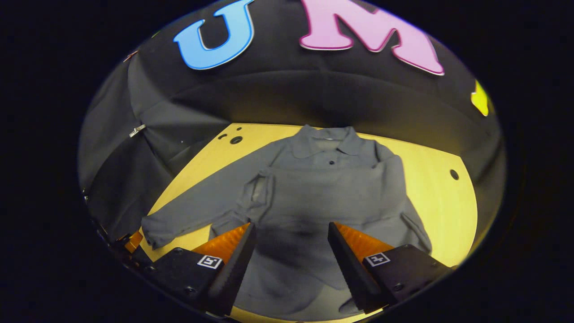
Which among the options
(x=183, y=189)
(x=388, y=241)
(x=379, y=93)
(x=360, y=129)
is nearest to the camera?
(x=388, y=241)

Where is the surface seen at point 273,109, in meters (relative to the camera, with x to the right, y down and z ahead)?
(-0.050, -0.224, 0.476)

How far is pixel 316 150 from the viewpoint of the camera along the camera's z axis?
0.417 meters

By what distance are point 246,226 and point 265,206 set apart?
13.5 cm

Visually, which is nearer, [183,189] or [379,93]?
[379,93]

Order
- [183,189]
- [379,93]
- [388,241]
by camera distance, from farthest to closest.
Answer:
[183,189], [379,93], [388,241]

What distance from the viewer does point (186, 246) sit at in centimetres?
22.8

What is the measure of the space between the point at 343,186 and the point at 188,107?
28.76 inches

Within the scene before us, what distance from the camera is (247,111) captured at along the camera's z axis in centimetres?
51.1

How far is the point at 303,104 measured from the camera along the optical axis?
1.356 ft

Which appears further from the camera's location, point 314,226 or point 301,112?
point 301,112

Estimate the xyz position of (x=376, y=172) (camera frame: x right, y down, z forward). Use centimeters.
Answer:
(22.1, 2.0, 31.3)

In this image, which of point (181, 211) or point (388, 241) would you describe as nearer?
point (388, 241)

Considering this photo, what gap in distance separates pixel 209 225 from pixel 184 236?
94mm

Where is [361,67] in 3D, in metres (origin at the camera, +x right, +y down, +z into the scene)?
(0.171, -0.258, 0.229)

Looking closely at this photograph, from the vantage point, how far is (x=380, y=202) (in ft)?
0.815

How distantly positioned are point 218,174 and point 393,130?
0.601 meters

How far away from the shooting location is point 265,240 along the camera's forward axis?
0.768ft

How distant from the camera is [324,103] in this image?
388mm

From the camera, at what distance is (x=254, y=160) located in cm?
41.4

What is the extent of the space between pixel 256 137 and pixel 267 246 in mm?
426

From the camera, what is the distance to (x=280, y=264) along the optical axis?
190 millimetres

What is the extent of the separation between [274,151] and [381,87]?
1.220 feet
